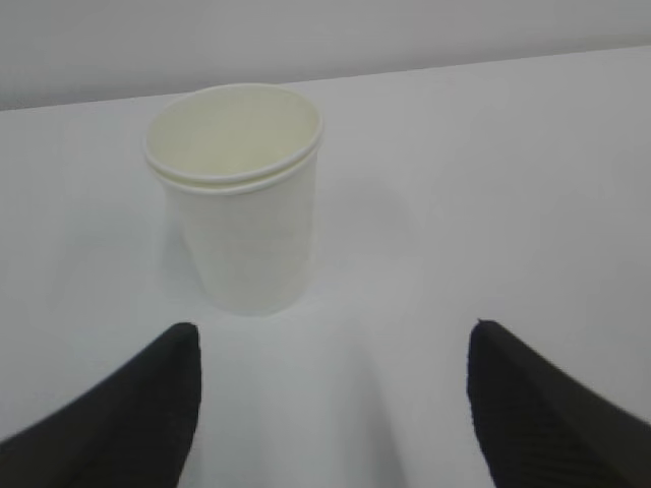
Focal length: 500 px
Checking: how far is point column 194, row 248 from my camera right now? 21.4 centimetres.
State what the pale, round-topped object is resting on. It is resting on a plain, light grey surface.
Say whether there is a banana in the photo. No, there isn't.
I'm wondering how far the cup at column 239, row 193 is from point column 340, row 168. 16.0 centimetres.
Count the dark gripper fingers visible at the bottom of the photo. There are two dark gripper fingers.
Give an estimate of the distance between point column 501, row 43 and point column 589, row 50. 10.0 centimetres.
